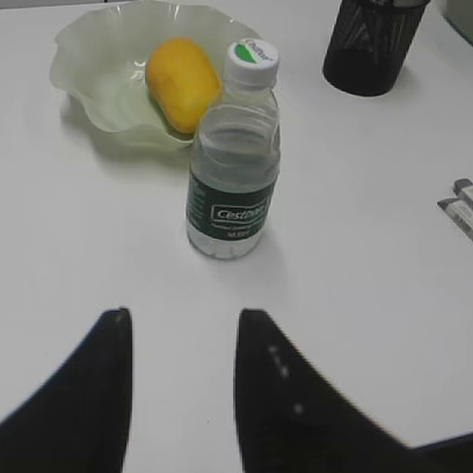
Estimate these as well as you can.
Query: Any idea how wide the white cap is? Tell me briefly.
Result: Best guess: 0.030 metres.
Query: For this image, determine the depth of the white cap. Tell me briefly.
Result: About 0.324 metres from the camera.
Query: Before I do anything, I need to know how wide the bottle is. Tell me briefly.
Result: The bottle: about 0.056 metres.
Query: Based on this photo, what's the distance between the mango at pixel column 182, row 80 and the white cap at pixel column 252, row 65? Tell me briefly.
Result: Best guess: 0.192 metres.
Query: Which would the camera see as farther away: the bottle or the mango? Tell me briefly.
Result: It would be the mango.
